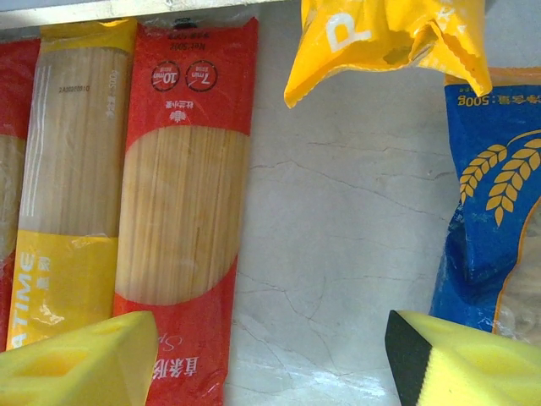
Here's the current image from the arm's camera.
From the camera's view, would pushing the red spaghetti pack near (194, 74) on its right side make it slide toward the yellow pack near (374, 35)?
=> no
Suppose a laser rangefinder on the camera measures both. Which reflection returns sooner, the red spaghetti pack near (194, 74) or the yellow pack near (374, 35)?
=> the yellow pack
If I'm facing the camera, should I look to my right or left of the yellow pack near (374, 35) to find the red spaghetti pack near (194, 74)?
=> right
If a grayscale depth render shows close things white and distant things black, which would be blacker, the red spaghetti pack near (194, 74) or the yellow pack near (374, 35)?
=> the red spaghetti pack
